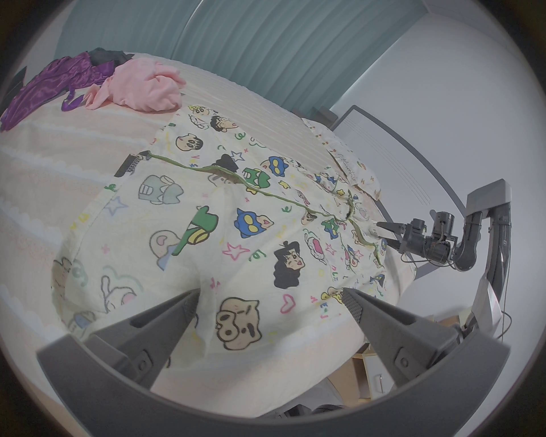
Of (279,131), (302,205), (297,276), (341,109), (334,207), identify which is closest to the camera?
(297,276)

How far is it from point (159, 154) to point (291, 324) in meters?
0.254

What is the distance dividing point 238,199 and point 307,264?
123 mm

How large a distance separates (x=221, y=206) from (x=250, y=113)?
18.74 inches

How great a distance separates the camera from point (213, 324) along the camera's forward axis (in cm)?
9.3

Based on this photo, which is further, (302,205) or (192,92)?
(192,92)

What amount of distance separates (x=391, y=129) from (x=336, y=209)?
43.49 inches

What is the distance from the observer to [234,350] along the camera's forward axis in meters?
0.090

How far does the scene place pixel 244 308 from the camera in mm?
115

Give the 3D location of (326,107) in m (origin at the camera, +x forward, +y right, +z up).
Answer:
(1.384, 0.627, 1.270)

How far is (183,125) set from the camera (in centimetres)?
20.5

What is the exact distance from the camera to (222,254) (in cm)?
13.4

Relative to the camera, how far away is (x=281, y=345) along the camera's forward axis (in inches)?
4.40

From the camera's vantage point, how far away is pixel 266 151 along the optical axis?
0.266 m

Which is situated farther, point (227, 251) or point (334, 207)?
point (334, 207)

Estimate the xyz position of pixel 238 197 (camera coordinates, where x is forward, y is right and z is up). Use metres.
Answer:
(0.184, -0.042, 0.026)

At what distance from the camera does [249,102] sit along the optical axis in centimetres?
58.5

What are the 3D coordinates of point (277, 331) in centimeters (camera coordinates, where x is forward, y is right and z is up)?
(11.8, 0.5, -10.7)

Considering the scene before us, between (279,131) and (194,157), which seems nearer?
(194,157)

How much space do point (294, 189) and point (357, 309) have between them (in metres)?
0.228

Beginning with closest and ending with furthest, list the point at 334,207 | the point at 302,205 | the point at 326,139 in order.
the point at 302,205 < the point at 334,207 < the point at 326,139

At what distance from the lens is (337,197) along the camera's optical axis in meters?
0.370

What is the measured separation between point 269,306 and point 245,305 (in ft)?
0.081
